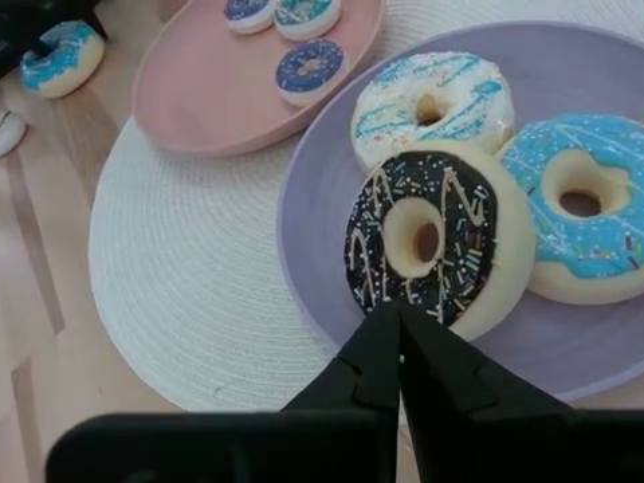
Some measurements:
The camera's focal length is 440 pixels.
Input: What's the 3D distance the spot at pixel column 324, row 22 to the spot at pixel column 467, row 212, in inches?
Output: 8.5 in
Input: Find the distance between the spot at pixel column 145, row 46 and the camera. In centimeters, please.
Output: 41.2 cm
